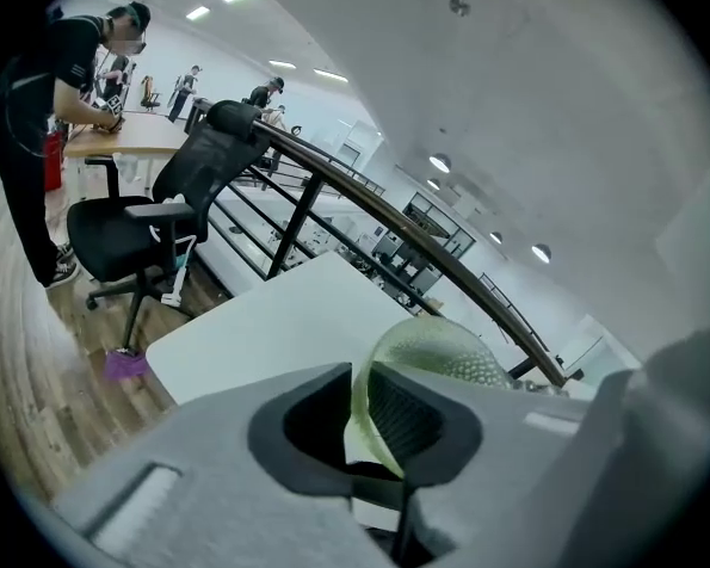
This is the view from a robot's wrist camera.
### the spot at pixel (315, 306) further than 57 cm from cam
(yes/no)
No

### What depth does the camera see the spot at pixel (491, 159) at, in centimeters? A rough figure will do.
312 cm

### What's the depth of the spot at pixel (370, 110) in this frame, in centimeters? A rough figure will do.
266 cm

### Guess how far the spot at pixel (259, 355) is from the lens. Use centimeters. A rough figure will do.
27 cm

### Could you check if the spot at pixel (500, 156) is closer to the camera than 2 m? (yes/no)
No

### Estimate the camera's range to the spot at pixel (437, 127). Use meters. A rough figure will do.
3.13 m

